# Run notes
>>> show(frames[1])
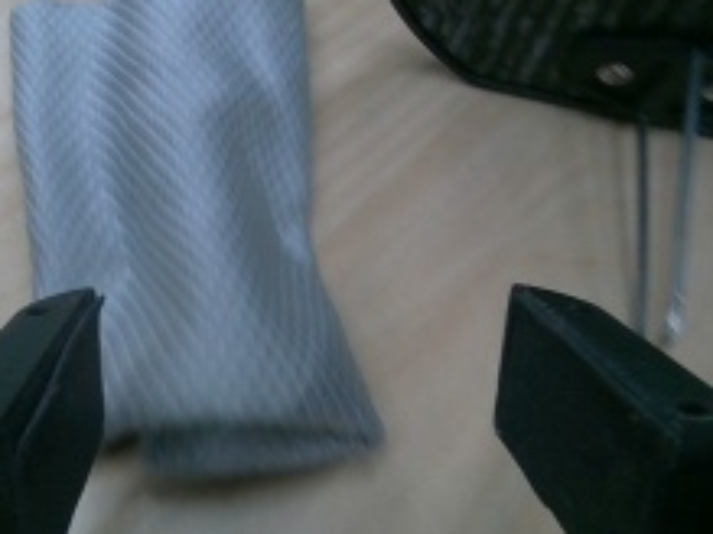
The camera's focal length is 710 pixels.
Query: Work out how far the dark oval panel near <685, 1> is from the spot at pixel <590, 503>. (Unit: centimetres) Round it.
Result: Roughly 12 centimeters in a straight line.
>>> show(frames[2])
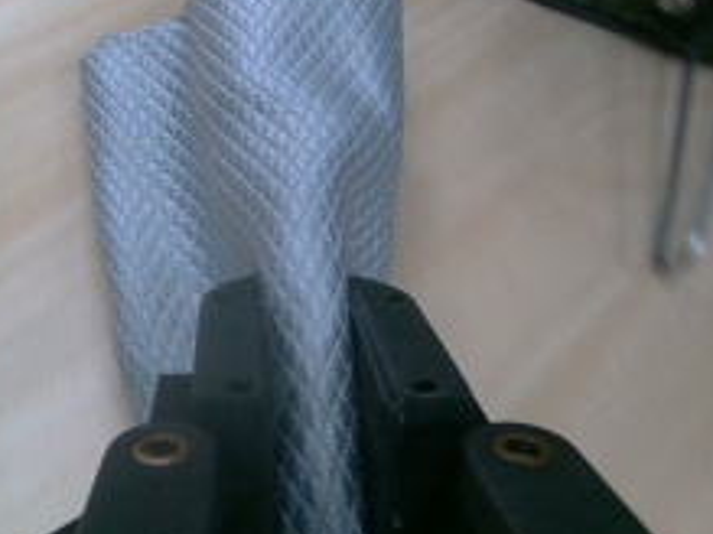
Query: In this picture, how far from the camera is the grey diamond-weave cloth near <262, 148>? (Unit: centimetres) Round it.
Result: It's about 10 centimeters away.
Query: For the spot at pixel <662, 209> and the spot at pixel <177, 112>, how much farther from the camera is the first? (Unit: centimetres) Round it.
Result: Estimated 6 centimeters.
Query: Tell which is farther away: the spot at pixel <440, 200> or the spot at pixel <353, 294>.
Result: The spot at pixel <440, 200> is more distant.
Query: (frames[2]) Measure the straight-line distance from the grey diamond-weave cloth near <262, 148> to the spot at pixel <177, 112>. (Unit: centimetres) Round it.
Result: Just about 3 centimeters.
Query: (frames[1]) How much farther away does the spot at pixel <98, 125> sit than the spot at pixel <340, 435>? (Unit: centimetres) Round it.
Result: Roughly 3 centimeters farther from the camera.
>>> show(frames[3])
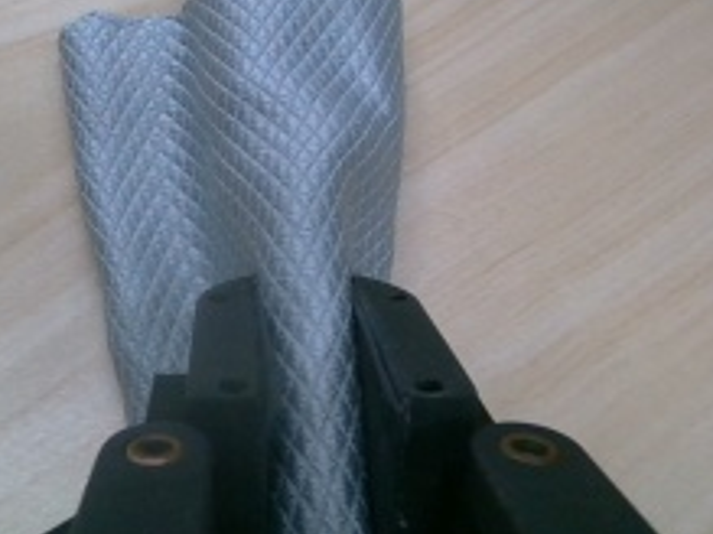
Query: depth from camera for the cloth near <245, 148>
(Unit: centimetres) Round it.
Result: About 10 centimeters from the camera.
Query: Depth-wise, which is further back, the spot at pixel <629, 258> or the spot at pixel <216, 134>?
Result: The farther one is the spot at pixel <629, 258>.
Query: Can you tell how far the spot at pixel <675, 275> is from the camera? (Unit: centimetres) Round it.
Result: That's 16 centimeters.
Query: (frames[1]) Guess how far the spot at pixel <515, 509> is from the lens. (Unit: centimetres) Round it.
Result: Its depth is about 14 centimeters.
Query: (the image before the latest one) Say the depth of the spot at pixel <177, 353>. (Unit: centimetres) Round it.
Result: It's 10 centimeters away.
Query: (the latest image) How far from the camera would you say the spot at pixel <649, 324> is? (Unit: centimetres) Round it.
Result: Its depth is about 15 centimeters.
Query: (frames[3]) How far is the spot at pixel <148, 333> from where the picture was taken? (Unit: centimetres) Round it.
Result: It's about 10 centimeters away.
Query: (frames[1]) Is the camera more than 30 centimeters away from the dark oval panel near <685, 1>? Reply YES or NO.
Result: NO.
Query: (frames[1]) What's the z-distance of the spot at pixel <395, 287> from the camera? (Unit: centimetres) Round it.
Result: I'd estimate 16 centimeters.
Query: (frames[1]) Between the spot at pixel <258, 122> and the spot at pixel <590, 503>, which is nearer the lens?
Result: The closer one is the spot at pixel <590, 503>.
